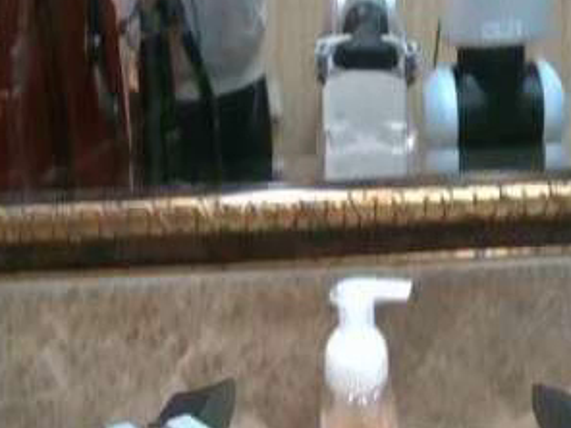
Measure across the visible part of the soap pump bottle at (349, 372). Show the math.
Physical span ~ 3.3 cm
Edge pixels: (325, 370), (388, 376)
Apparent span = sqrt((388 - 325)**2 + (376 - 370)**2) = 63 px
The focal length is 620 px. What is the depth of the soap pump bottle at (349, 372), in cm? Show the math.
Distance from the camera = focal length * physical span / apparent span = 620 * 3.3 / 63 = 32.5 cm
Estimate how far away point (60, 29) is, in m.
1.39
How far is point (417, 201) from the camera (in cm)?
39.0
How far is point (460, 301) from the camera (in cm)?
40.6
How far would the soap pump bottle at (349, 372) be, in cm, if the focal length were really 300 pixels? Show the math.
Distance from the camera = focal length * physical span / apparent span = 300 * 3.3 / 63 = 15.7 cm
